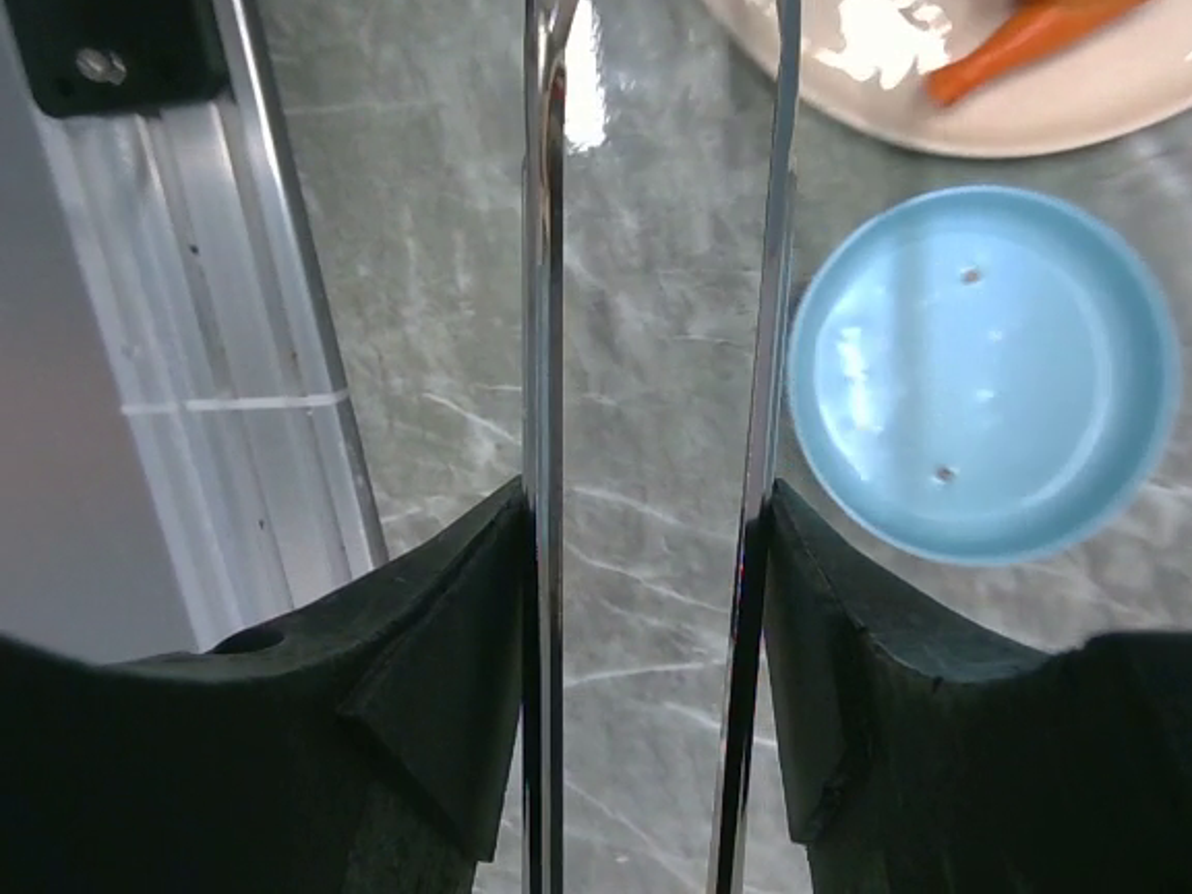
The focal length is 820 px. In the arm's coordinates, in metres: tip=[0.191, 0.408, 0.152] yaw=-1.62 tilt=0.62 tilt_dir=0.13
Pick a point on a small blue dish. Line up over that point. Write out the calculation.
Small blue dish: pixel (986, 365)
Going straight down, the gripper lands at: (719, 341)
Error right in the picture ≈ 0.086 m
Error up in the picture ≈ -0.004 m
Picture right, in the arm's axes = (cos(yaw), sin(yaw)) = (cos(-1.62), sin(-1.62)) = (-0.049, -0.999)
Picture up, in the arm's axes = (-sin(yaw), cos(yaw)) = (0.999, -0.049)
Move = error right * picture right + error up * picture up = 0.086 * (-0.049, -0.999) + (-0.004) * (0.999, -0.049) = (-0.008, -0.086) m
New position = tip + move = (0.191, 0.408) + (-0.008, -0.086) = (0.183, 0.322) m
Distance to move = sqrt((-0.008)^2 + (-0.086)^2) = 0.086 m
Lined up to begin with (within 0.02 m)? 0.086 >= 0.02, so no
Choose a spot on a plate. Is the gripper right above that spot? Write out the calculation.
Plate: pixel (895, 9)
Going straight down, the gripper lands at: (719, 341)
Error right in the picture ≈ 0.052 m
Error up in the picture ≈ 0.103 m
Picture right, in the arm's axes = (cos(yaw), sin(yaw)) = (cos(-1.62), sin(-1.62)) = (-0.049, -0.999)
Picture up, in the arm's axes = (-sin(yaw), cos(yaw)) = (0.999, -0.049)
Move = error right * picture right + error up * picture up = 0.052 * (-0.049, -0.999) + 0.103 * (0.999, -0.049) = (0.100, -0.057) m
New position = tip + move = (0.191, 0.408) + (0.100, -0.057) = (0.291, 0.351) m
Distance to move = sqrt(0.100^2 + (-0.057)^2) = 0.115 m
Lined up (within 0.02 m)? 0.115 >= 0.02, so no
